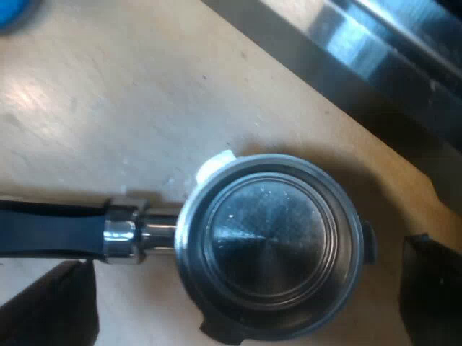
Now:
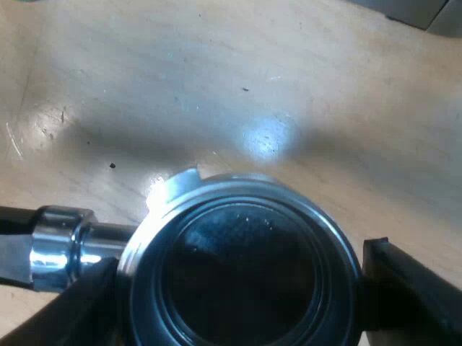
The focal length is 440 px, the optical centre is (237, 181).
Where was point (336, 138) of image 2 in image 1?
out of view
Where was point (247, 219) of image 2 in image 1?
moved
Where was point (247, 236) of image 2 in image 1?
moved
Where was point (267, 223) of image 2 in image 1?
moved
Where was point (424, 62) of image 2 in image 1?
out of view
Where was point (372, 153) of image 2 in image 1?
out of view
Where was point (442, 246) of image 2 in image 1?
out of view
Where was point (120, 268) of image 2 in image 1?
on the gripper
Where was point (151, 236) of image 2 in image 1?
moved
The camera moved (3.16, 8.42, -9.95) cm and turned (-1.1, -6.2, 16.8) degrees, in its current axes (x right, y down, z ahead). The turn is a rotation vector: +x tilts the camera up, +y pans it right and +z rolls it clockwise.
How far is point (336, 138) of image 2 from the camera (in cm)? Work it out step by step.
Same point in image 1: out of view, so can't triangulate
Estimated depth: about 27.0 cm
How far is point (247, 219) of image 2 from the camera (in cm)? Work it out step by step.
Same point in image 1: it moved, so can't triangulate
Estimated depth: about 11.7 cm
